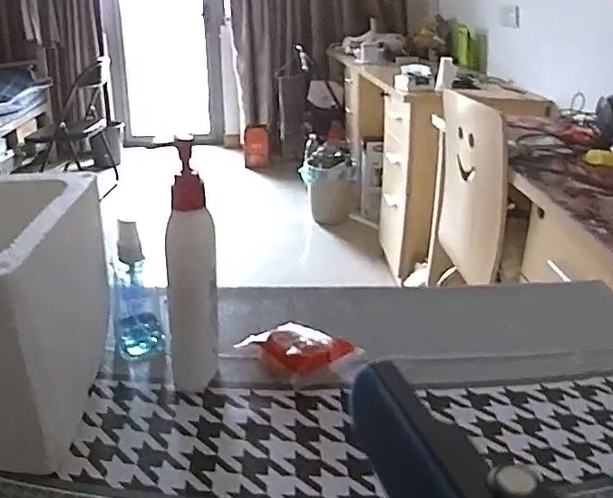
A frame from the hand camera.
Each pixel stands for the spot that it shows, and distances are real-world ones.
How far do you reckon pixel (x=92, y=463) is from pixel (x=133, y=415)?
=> 5.4 cm
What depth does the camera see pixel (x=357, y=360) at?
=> 45.5 cm
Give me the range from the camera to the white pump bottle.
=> 37.5 cm
